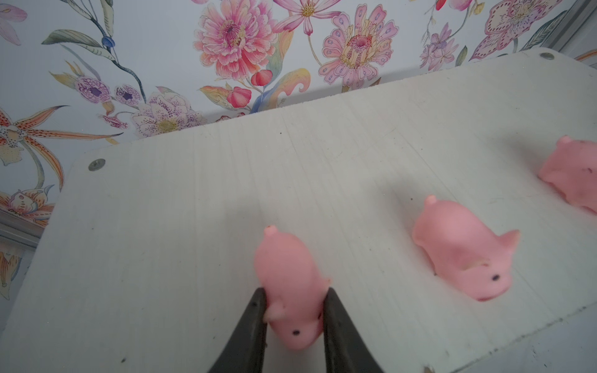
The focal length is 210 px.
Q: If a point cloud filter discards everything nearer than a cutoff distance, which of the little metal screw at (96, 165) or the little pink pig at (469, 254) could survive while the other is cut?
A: the little metal screw
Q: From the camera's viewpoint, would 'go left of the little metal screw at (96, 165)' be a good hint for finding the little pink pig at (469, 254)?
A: no
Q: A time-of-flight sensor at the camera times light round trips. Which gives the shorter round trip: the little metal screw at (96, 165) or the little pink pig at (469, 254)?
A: the little pink pig
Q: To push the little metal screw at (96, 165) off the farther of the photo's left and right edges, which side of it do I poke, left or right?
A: left
